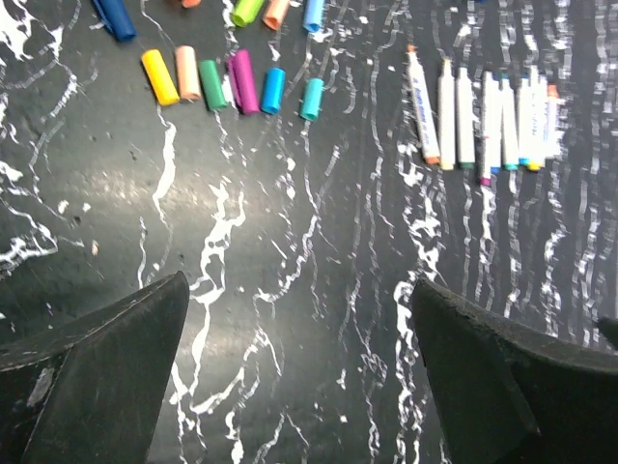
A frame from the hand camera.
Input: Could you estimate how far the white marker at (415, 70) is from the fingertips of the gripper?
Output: Approximately 298 mm.
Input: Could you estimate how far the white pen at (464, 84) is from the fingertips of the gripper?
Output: Approximately 349 mm.
